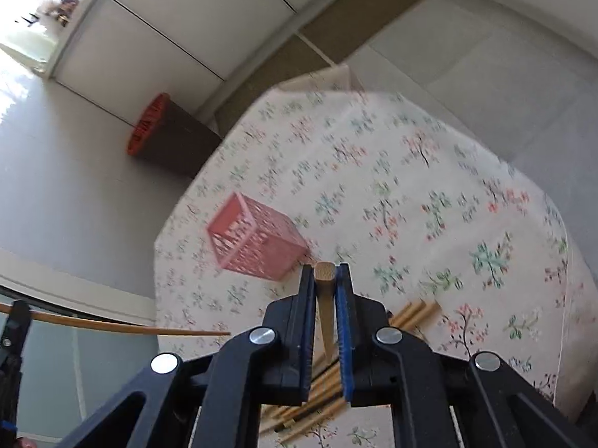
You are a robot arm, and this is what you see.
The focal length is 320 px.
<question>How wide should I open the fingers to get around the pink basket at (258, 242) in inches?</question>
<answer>4.7</answer>
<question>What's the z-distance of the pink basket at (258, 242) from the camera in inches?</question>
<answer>13.6</answer>
